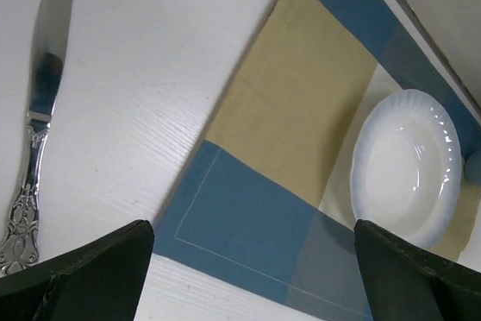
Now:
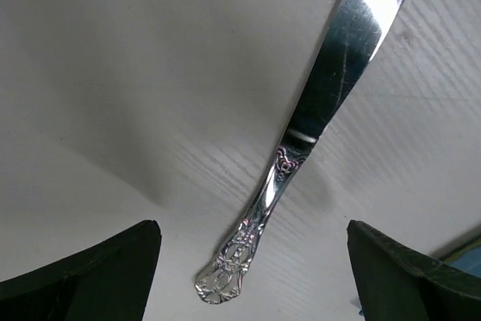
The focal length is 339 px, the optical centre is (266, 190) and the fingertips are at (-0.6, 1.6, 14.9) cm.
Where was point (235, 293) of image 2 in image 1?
[35, 257]
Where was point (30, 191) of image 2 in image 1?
out of view
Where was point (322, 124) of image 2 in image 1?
[50, 107]
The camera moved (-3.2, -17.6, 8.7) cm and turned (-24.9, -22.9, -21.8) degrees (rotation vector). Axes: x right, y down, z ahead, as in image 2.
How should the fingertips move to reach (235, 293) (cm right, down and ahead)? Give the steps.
Match in image 1: (35, 257)
Lens distortion: small
With the camera's turn undone = (35, 257) rotated by (24.9, 22.9, 21.8) degrees = (209, 52)
Shift in y = 52 - 293 = -241 px
Pixels from centre = 52 - 190 = -138 px
Depth = (focal length × move down - pixels from centre × move ahead) / shift = (339 × (-17.6) - (-138) × 8.7) / (-241) = (-5966.4 - (-1200.6)) / (-241) = -4765.8 / (-241) = 19.8 cm
Right of the camera = (x - centre x) × depth / focal length = (235 - 266) × 19.8 / 339 = -1.8 cm
Down from the camera = (y - centre y) × depth / focal length = (293 - 190) × 19.8 / 339 = 6.0 cm
Offset = (right, down, depth) - fingertips = (-1.8, 6.0, 19.8) - (-0.6, 1.6, 14.9) = (-1.2, 4.4, 4.9) cm
Between the fingers? no
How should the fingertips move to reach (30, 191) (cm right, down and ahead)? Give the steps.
Match in image 1: out of view, so can't triangulate
Depth ≈ 15.2 cm
Right of the camera = (x - centre x) × depth / focal length = (30 - 266) × 15.2 / 339 = -10.6 cm
Down from the camera = (y - centre y) × depth / focal length = (191 - 190) × 15.2 / 339 = 0.0 cm
Offset = (right, down, depth) - fingertips = (-10.6, 0.0, 15.2) - (-0.6, 1.6, 14.9) = (-10.0, -1.6, 0.3) cm
Between the fingers? no
